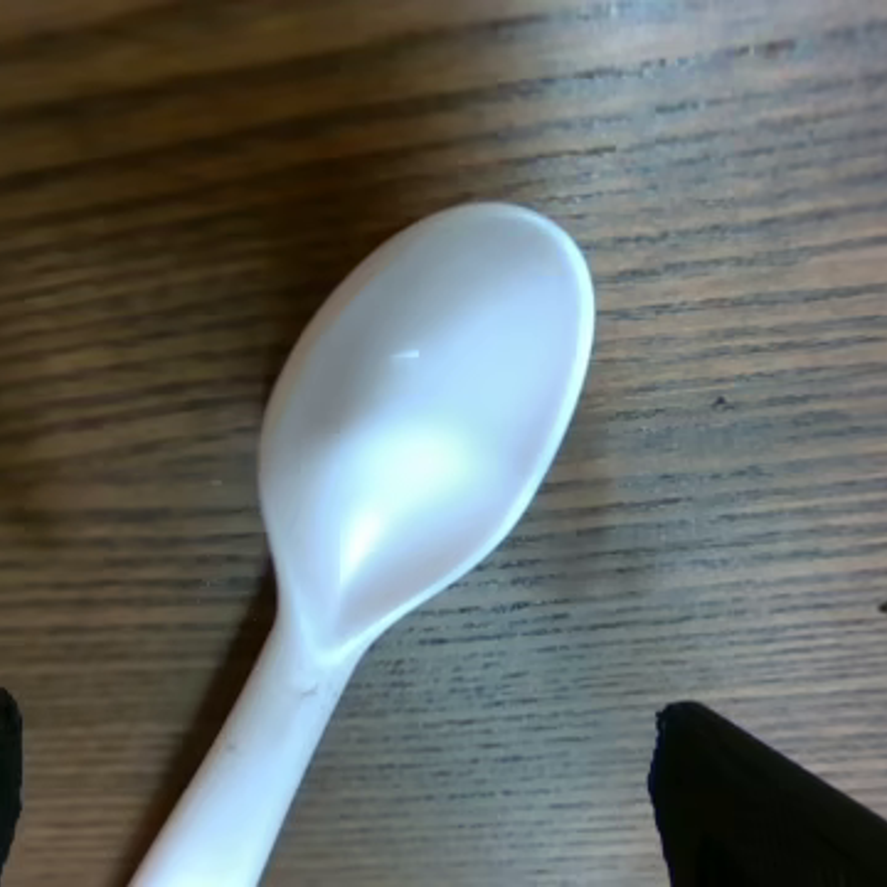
- What tool-frame translation puts the tip on the white spoon at column 434, row 368 (inches)? Just the number. Positive means left and down and forward.
= (-0.4, -1.7, 0.4)
